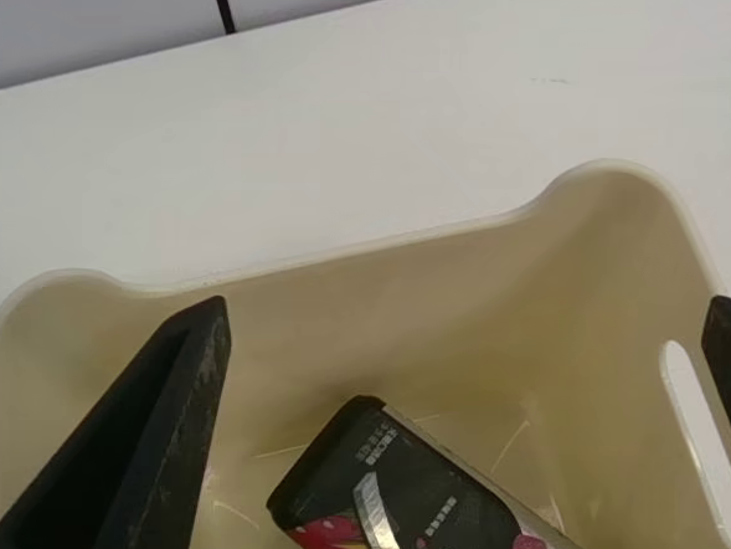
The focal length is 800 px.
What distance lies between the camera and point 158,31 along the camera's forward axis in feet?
0.999

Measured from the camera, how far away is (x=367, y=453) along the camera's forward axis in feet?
0.660

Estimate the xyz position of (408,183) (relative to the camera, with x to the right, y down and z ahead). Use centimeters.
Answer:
(1.6, -3.2, 29.1)

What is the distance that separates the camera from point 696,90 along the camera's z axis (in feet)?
1.000

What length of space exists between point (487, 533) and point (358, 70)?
0.185 meters

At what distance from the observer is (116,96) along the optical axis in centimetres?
30.4

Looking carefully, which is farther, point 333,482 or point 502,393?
point 502,393

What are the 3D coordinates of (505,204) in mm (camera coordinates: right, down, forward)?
(51, -25, 288)

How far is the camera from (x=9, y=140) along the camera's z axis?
0.297m

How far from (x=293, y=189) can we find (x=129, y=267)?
0.063 m

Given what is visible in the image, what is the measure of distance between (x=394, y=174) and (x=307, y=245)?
1.63 inches

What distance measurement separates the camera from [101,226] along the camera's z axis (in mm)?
283

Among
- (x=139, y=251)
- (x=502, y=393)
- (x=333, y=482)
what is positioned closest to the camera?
(x=333, y=482)

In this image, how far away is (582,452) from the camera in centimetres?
22.2

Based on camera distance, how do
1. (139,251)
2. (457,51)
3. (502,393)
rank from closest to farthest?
(502,393) → (139,251) → (457,51)

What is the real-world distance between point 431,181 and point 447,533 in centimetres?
13.8

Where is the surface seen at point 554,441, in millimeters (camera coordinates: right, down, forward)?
(56, 49, 231)

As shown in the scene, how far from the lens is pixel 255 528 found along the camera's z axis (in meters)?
0.232

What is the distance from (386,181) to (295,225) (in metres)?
0.036

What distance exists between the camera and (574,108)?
0.302 m

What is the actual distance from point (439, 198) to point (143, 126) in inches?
4.37

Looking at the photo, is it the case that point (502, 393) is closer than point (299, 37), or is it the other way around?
point (502, 393)
